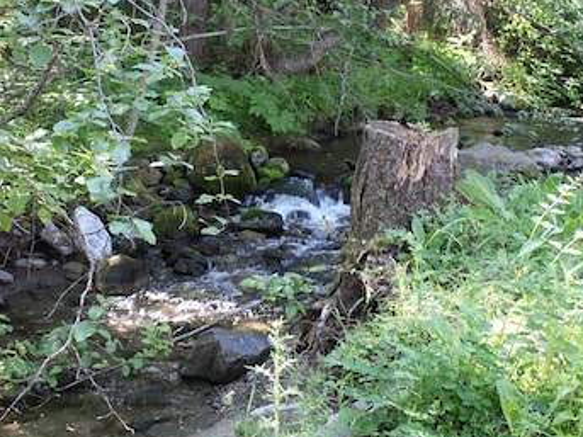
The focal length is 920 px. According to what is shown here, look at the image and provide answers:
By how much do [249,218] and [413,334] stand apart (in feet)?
19.4

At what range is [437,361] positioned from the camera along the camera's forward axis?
350 centimetres

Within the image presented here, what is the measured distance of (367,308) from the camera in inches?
195

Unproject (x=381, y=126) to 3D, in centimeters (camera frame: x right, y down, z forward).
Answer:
(53, -55, 549)

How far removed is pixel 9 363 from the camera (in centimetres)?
494

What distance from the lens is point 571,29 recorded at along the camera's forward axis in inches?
424

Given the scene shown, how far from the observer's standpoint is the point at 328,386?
3984 millimetres

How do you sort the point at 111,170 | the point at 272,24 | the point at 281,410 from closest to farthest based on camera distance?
the point at 111,170
the point at 281,410
the point at 272,24

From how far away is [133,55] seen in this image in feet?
10.2

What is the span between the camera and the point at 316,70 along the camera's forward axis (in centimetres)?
1039

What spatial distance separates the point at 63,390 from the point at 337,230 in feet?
13.1

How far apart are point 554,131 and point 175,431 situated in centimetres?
912

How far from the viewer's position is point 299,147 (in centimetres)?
1232

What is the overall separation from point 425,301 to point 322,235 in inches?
217

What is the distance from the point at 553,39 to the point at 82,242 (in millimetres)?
12570

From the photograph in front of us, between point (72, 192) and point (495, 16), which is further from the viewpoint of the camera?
point (495, 16)

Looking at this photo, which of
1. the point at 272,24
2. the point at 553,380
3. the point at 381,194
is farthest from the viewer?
the point at 272,24

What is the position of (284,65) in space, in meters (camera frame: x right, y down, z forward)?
(-0.09, -1.92, 11.56)

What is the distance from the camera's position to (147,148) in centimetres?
1042

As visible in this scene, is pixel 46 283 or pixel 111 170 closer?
pixel 111 170

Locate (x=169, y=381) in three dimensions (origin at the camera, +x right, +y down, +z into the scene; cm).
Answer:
(-83, 111, 631)

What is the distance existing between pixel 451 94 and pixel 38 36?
1030 centimetres

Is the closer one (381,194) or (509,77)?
(381,194)
